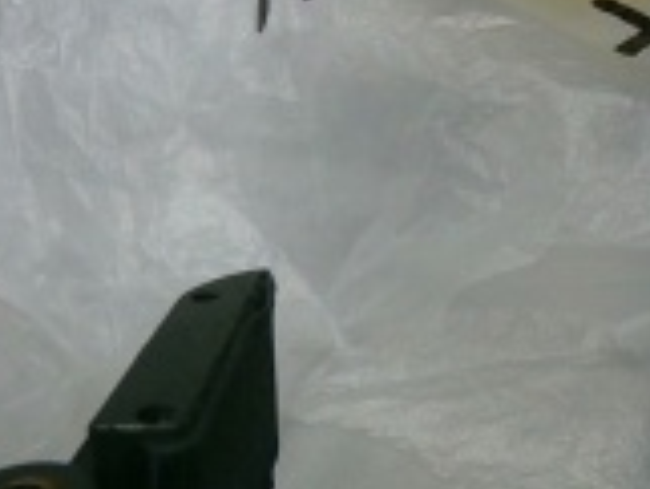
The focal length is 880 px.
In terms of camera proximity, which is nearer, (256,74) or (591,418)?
(591,418)

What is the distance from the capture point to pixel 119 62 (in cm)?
26.3

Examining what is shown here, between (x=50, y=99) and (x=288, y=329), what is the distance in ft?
0.351

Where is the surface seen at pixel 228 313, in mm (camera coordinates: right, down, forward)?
(-10, 7, 95)

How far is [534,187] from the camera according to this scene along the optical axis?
221 millimetres

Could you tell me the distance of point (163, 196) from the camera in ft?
0.775

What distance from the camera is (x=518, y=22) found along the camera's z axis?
0.827 feet

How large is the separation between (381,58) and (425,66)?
0.013 meters

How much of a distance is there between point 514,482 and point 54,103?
0.168m

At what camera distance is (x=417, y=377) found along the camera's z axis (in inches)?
7.76

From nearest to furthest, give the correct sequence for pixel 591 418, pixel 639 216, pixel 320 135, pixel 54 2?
pixel 591 418 → pixel 639 216 → pixel 320 135 → pixel 54 2

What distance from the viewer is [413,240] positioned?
218 mm

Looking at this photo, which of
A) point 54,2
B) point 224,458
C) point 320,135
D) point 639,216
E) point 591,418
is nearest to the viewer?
point 224,458

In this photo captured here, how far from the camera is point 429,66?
0.810 feet

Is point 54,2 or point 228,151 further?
point 54,2

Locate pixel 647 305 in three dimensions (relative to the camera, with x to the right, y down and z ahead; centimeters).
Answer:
(7.6, 1.4, 19.8)

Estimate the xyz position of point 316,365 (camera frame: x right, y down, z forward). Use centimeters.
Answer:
(-0.1, 2.8, 20.3)

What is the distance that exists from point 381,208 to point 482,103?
4.3 centimetres

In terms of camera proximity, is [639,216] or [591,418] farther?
[639,216]

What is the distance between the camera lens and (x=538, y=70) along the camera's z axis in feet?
0.793

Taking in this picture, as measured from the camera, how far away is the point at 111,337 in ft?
0.707

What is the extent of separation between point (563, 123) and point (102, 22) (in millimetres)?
141

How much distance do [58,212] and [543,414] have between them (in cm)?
13.6
